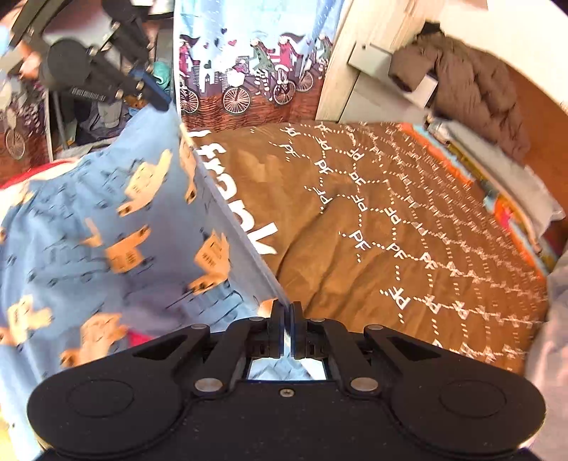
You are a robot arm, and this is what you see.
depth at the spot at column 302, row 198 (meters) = 0.388
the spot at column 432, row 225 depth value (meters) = 0.472
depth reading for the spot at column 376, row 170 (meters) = 0.512
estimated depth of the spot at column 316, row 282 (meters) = 0.310
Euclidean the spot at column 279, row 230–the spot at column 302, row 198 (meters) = 0.075
